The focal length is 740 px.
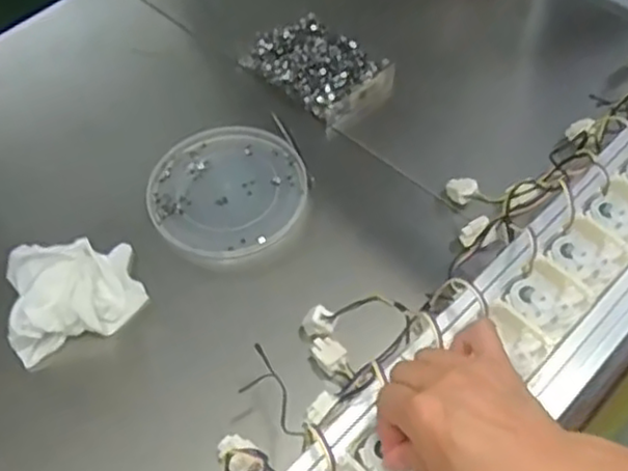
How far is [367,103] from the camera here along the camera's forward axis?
2.749 ft

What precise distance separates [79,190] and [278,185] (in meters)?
0.37

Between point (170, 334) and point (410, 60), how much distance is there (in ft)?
3.17

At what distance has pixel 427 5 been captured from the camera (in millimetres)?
1432

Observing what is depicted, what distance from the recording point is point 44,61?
96.9 cm

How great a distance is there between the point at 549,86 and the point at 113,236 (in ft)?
2.10

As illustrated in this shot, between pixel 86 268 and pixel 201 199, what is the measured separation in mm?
139

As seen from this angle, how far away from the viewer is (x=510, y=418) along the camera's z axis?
0.38 meters

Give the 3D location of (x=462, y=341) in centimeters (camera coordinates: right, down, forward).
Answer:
(9.2, 6.6, 45.6)

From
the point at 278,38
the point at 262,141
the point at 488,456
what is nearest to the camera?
the point at 488,456

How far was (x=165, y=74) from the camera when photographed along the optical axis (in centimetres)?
105.4

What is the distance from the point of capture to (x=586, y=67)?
98.1 centimetres

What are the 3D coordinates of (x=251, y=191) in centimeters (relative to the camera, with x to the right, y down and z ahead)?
(-6.3, -4.5, 76.0)

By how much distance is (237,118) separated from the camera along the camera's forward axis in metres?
1.11

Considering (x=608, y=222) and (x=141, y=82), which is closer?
(x=608, y=222)

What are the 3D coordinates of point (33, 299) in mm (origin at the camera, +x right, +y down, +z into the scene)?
(-251, 57, 669)

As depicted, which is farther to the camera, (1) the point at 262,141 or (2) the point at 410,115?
(2) the point at 410,115

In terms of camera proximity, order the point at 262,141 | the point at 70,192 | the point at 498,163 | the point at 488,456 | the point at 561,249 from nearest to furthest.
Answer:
the point at 488,456 → the point at 561,249 → the point at 262,141 → the point at 70,192 → the point at 498,163

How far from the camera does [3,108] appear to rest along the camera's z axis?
95.0 centimetres

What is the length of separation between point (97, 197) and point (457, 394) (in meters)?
0.73

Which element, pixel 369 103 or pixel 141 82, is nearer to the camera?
pixel 369 103

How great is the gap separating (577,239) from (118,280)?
41.1 centimetres

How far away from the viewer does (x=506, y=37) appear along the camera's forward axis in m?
1.04
